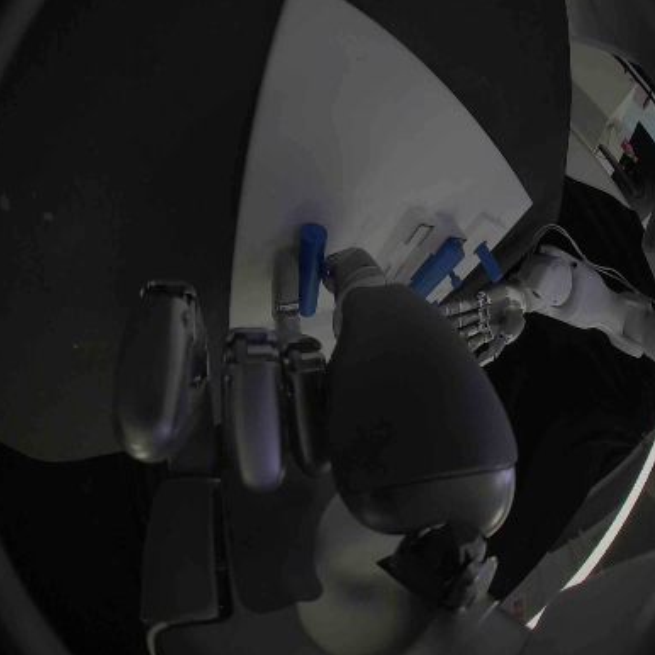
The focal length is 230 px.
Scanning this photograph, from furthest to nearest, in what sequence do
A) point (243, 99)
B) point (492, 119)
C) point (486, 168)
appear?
point (486, 168)
point (492, 119)
point (243, 99)

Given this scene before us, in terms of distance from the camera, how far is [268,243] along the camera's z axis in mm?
110

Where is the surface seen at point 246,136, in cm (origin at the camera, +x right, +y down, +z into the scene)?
(-3.0, -5.5, 6.9)

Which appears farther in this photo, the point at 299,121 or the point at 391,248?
the point at 391,248

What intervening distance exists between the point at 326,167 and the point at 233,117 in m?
0.04

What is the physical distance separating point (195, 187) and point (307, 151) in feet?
0.15

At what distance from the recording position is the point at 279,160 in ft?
0.25

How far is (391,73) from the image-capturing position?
0.06 m

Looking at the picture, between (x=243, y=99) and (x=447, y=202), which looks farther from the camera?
(x=447, y=202)

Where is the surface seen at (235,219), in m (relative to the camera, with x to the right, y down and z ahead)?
(-0.043, -0.039, 0.096)

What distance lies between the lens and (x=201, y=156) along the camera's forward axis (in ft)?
0.22

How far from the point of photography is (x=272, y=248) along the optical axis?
0.373ft

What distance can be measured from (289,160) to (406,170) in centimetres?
6.5

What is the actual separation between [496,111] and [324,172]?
0.11m

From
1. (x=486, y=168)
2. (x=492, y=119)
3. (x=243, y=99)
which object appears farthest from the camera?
(x=486, y=168)

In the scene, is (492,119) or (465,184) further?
(465,184)

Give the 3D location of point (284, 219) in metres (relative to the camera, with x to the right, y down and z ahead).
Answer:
(-0.021, -0.040, 0.101)

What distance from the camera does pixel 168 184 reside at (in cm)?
6.9

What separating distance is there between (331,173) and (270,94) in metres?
0.04

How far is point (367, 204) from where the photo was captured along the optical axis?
0.374 feet

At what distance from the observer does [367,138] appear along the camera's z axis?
82mm

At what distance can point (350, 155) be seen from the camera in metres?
0.09
